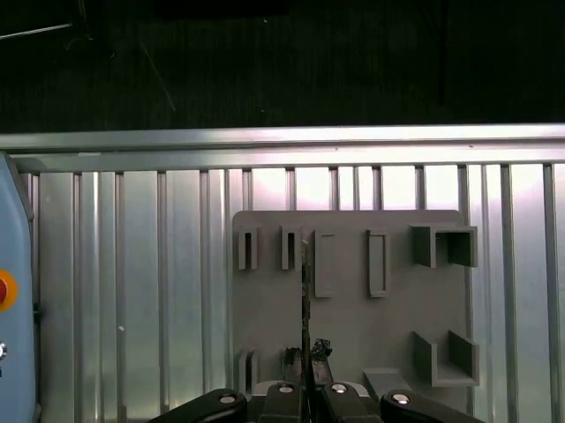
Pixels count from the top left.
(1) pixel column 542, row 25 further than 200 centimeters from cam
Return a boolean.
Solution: False
